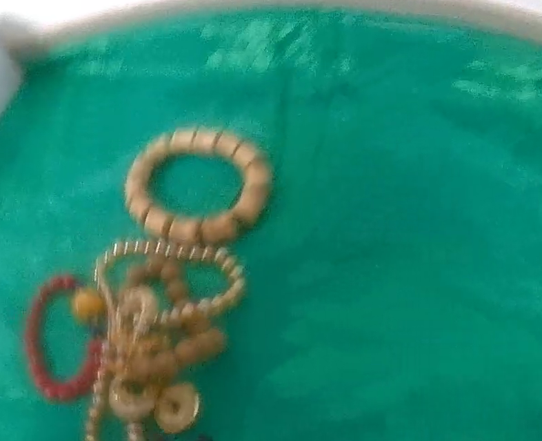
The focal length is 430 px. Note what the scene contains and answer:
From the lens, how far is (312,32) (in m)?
0.278

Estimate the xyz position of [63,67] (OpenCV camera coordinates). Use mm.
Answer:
(-197, -169, 378)

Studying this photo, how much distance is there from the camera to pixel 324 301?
19.0cm

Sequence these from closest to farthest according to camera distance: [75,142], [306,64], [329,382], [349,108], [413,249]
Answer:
[329,382] < [413,249] < [349,108] < [306,64] < [75,142]

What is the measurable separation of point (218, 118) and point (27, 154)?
0.571 ft

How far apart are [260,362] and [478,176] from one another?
0.155m

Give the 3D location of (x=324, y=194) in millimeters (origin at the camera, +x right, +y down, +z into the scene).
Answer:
(29, -14, 225)

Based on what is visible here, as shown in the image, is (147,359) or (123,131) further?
(123,131)

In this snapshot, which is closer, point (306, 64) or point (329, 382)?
point (329, 382)

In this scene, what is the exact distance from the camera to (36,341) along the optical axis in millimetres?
206

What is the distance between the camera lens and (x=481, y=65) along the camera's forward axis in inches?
9.53

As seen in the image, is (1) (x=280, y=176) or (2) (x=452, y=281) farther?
(1) (x=280, y=176)

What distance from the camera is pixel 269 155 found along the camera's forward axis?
0.814 feet

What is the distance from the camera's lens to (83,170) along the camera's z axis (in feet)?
0.930

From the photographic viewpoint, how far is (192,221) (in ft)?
0.717

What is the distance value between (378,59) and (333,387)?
209 mm

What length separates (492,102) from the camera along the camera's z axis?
9.37 inches

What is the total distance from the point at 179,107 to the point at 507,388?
0.870 ft

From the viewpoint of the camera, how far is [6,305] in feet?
0.750

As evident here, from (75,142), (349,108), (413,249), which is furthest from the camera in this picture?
(75,142)

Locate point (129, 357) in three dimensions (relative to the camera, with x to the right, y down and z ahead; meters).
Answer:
(-0.064, 0.062, 0.177)

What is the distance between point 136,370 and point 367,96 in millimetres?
211

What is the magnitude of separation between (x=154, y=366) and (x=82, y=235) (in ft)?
0.374
